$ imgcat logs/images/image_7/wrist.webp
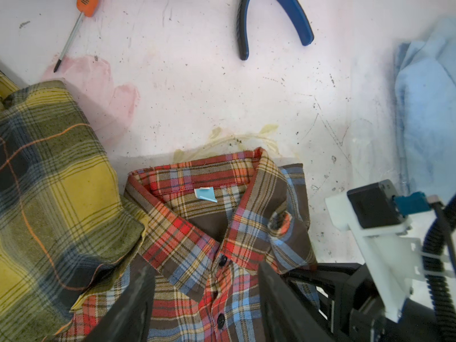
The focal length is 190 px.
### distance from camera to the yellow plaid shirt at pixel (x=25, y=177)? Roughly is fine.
15 cm

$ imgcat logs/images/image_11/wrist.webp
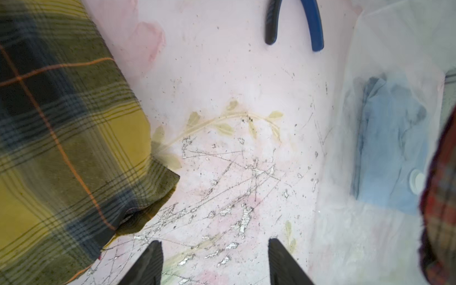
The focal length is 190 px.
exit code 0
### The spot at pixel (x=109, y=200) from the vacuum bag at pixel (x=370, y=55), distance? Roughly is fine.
50 cm

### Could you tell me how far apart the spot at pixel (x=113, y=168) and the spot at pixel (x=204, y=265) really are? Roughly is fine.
16 cm

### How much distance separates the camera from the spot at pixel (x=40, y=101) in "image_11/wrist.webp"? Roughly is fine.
12 cm

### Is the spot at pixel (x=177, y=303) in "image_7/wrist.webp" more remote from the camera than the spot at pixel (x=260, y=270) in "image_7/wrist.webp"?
yes

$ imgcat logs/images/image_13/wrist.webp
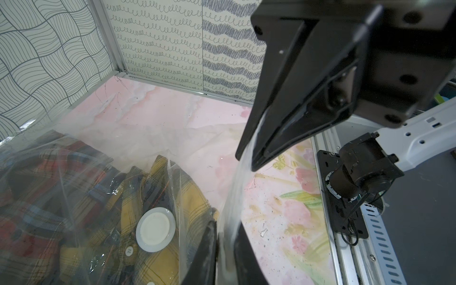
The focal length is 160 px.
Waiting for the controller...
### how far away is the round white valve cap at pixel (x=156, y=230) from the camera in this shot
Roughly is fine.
23 cm

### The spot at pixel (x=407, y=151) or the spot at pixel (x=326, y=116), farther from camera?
the spot at pixel (x=407, y=151)

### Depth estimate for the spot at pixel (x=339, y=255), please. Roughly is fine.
31 cm

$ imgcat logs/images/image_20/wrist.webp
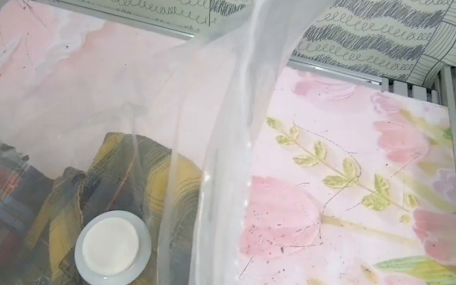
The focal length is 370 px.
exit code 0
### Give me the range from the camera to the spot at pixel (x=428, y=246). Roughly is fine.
41 cm

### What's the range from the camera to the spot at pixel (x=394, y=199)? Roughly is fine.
45 cm

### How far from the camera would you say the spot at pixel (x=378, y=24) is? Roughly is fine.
60 cm

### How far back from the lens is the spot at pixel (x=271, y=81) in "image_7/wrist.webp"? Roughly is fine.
27 cm

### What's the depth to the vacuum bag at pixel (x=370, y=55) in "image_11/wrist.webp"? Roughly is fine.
40 cm

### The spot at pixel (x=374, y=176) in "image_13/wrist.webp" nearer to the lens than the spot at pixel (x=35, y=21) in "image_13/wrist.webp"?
yes

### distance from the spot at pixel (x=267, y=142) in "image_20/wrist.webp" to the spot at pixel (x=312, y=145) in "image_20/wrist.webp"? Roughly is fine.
6 cm

